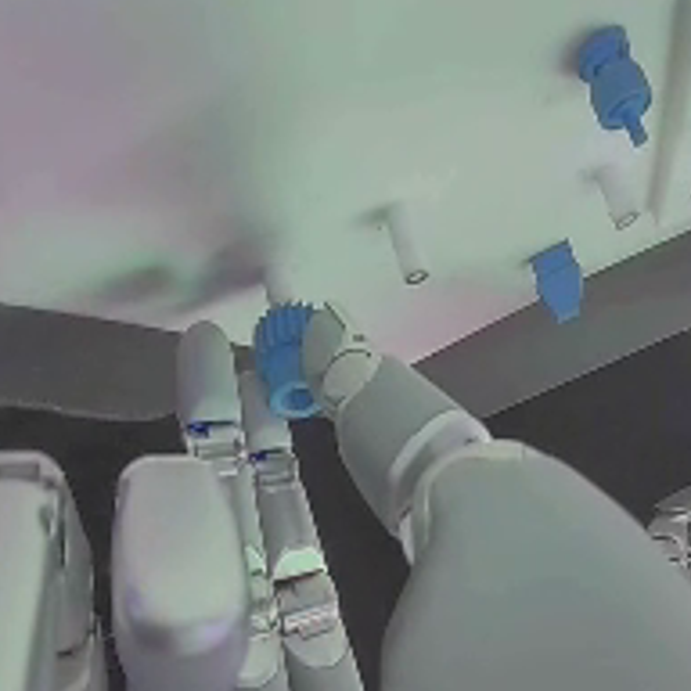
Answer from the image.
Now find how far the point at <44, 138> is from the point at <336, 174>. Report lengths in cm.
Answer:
6.9 cm
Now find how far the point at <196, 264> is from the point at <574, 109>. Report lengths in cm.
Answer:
11.1 cm
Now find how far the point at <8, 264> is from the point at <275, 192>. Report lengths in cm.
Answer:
6.7 cm
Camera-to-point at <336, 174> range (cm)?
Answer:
12.5 cm
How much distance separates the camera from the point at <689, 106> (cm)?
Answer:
11.4 cm
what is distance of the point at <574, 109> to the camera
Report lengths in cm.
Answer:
12.4 cm
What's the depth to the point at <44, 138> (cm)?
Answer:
8.1 cm
